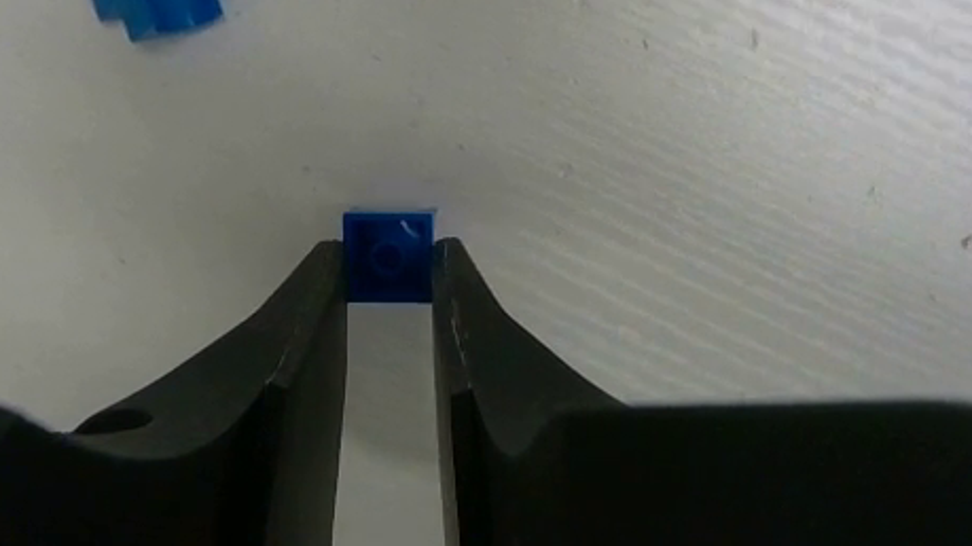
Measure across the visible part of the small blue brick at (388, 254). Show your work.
True size ≈ 1.6 cm
Edge pixels: (388, 212), (388, 301)
Size in pixels = 301 − 212 = 89 px
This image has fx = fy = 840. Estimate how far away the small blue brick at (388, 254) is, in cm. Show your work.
Depth = focal length × true size ÷ size in pixels = 840 × 1.6 ÷ 89 = 15.1 cm
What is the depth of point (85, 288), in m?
0.17
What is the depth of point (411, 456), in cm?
16.5
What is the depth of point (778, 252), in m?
0.15
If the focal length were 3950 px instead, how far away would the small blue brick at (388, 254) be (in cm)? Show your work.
Depth = focal length × true size ÷ size in pixels = 3950 × 1.6 ÷ 89 = 71.0 cm
